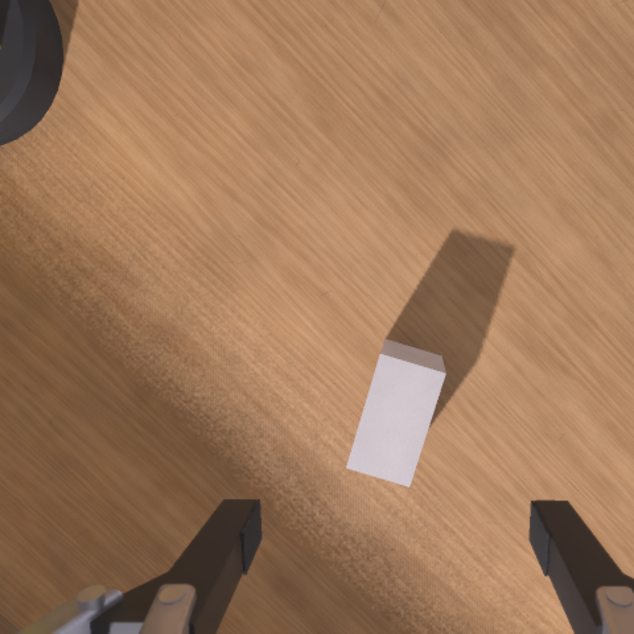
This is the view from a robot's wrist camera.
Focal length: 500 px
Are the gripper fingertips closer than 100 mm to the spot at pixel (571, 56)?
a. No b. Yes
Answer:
a.
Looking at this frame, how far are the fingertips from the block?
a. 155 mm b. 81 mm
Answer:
b.
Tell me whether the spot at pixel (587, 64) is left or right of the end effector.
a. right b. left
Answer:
a.
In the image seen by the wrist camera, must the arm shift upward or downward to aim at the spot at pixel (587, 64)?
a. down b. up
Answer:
b.
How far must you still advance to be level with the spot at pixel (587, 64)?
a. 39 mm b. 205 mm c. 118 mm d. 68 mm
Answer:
c.
